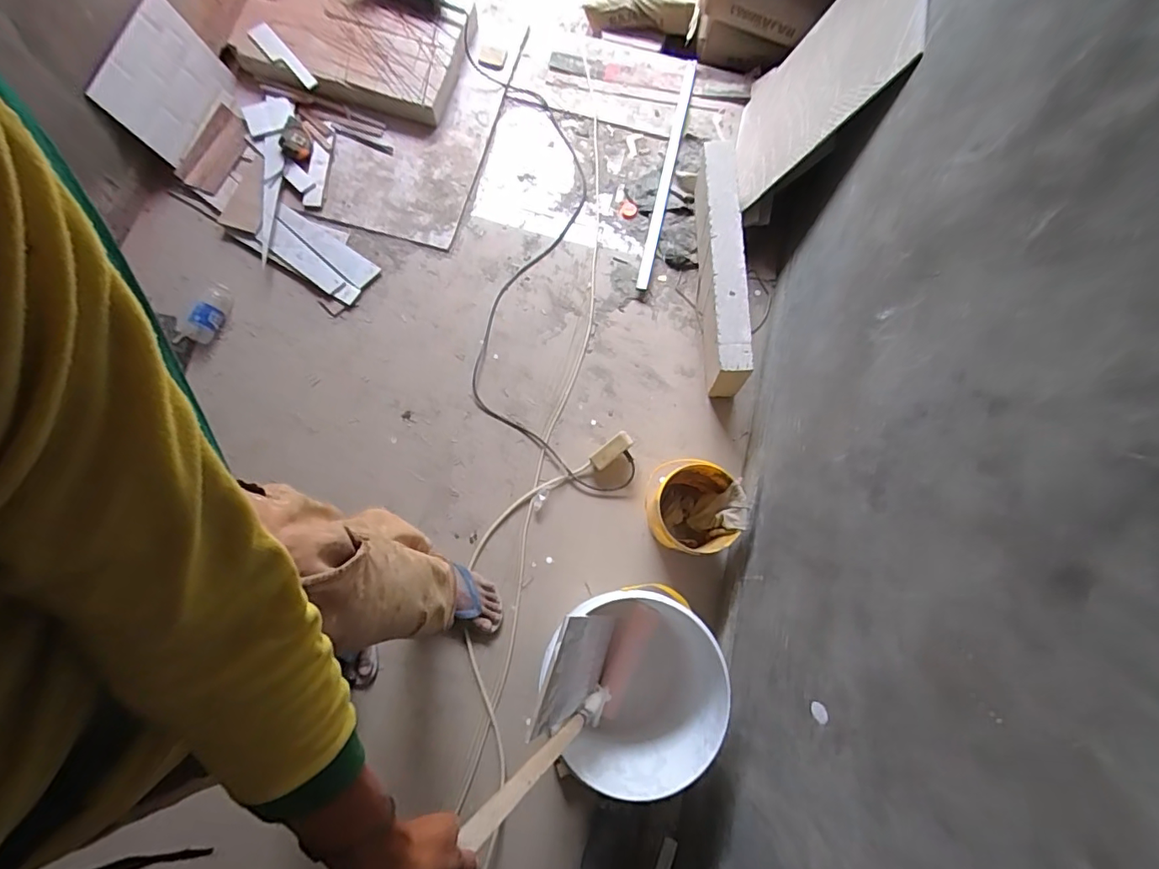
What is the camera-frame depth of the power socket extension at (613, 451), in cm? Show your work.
Opposite edges: (591, 467), (630, 436)
True size parallel to the image plane ≈ 11.9 cm
Apparent size = √((630 − 591)² + (467 − 436)²) = 50 px
Focal length ≈ 530 px
Distance = focal length × true size ÷ apparent size = 530 × 11.9 ÷ 50 = 126.1 cm
